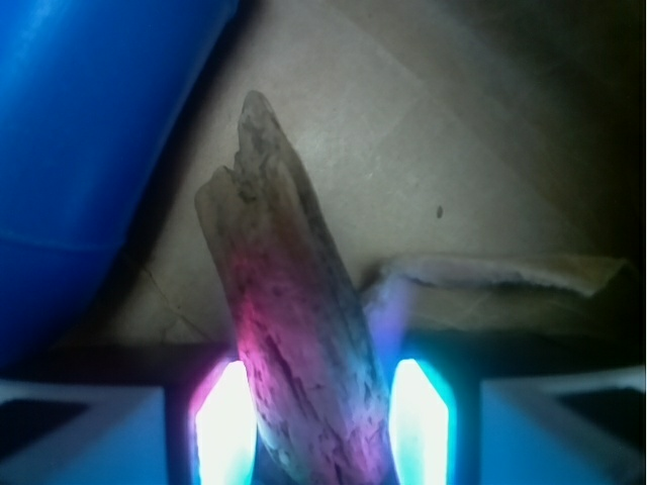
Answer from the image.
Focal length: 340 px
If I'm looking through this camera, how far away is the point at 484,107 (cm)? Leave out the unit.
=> 8.3
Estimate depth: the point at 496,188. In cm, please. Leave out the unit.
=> 8.4
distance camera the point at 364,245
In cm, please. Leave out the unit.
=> 8.6
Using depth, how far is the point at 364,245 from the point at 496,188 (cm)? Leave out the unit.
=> 3.7
